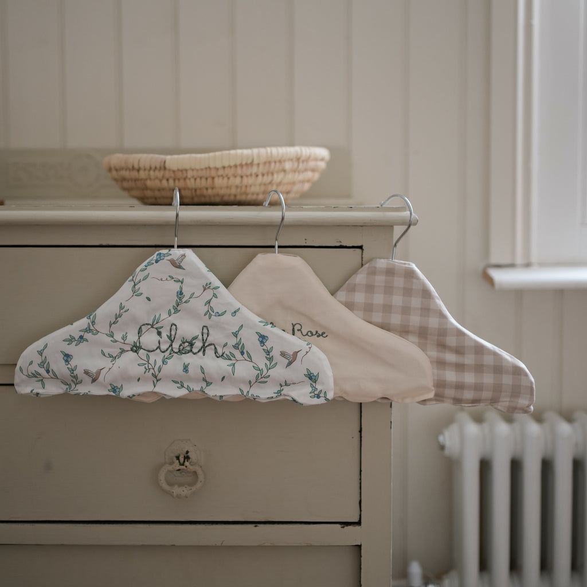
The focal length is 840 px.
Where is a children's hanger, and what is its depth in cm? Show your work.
Pixel: (174, 343)
Edge pixels: (33, 343), (322, 352)
Apparent size = sqrt((322 - 33)^2 + (352 - 343)^2) = 289 px
Real size ≈ 28.2 cm
Distance = focal length * real size / apparent size = 840 * 28.2 / 289 = 82.0 cm
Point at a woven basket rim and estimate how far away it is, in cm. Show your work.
Pixel: (216, 157)
Edge pixels: (103, 163), (328, 152)
Apparent size = sqrt((328 - 103)^2 + (163 - 152)^2) = 225 px
Real size ≈ 24.7 cm
Distance = focal length * real size / apparent size = 840 * 24.7 / 225 = 92.2 cm
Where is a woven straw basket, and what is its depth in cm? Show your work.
Pixel: (219, 175)
Edge pixels: (112, 178), (325, 166)
Apparent size = sqrt((325 - 112)^2 + (178 - 166)^2) = 213 px
Real size ≈ 23.6 cm
Distance = focal length * real size / apparent size = 840 * 23.6 / 213 = 93.1 cm
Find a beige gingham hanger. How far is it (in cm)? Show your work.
Pixel: (437, 335)
Edge pixels: (361, 268), (530, 411)
Apparent size = sqrt((530 - 361)^2 + (411 - 268)^2) = 221 px
Real size ≈ 22.0 cm
Distance = focal length * real size / apparent size = 840 * 22.0 / 221 = 83.6 cm
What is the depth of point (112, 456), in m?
0.856
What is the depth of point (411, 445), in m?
1.244
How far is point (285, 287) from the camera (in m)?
0.831
